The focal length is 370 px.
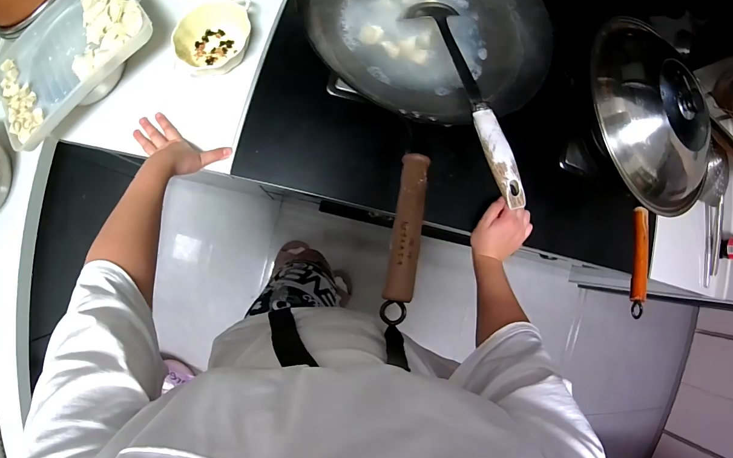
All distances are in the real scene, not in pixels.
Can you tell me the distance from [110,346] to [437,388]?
0.836 ft

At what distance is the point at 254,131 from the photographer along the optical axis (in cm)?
55.1

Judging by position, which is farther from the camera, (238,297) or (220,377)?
(238,297)

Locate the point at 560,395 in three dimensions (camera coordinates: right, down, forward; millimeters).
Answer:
(183, 156, 290)

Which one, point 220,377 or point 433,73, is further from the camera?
point 433,73

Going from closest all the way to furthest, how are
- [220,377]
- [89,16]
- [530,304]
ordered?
[220,377] < [89,16] < [530,304]

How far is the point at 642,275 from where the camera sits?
452 mm

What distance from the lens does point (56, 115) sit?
0.392 m

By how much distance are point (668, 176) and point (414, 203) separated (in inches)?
20.32

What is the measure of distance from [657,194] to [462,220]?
37.7 cm

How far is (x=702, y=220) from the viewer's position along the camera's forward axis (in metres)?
0.718

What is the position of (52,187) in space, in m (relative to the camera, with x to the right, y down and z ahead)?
(-0.644, -0.083, 0.560)

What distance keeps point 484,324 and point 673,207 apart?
43.4 cm

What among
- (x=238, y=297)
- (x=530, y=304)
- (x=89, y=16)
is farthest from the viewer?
(x=530, y=304)

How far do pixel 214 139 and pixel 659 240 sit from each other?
3.149 ft

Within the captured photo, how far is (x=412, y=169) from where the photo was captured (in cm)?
38.5

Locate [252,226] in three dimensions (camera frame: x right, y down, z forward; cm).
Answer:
(-40.6, -0.8, 128.4)

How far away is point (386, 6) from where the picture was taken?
1.593ft

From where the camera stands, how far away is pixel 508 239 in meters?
0.564

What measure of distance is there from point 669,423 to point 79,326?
267.0cm

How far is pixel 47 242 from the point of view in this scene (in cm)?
56.8

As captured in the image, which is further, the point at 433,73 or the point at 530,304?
the point at 530,304

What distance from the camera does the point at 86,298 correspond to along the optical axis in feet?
0.768
